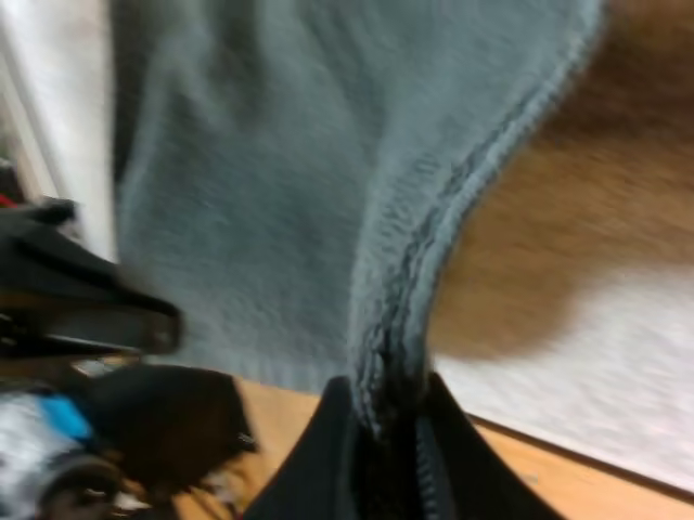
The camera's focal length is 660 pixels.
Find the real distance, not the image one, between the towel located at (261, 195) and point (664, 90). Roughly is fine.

7 in

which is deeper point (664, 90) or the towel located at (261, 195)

The towel located at (261, 195)

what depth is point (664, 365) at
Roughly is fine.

7 in

